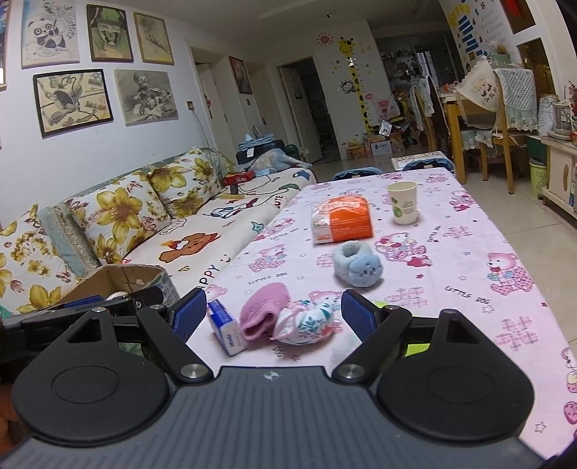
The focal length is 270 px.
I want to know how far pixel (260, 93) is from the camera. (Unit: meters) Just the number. 3.50
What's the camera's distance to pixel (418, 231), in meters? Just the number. 0.42
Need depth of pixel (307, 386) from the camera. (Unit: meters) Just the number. 0.05
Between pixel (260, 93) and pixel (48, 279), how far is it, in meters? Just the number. 3.57
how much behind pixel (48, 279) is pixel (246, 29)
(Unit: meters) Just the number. 1.86
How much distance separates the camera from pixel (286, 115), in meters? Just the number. 3.71
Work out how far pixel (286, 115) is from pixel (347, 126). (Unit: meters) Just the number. 0.91
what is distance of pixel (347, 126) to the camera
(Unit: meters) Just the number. 3.63
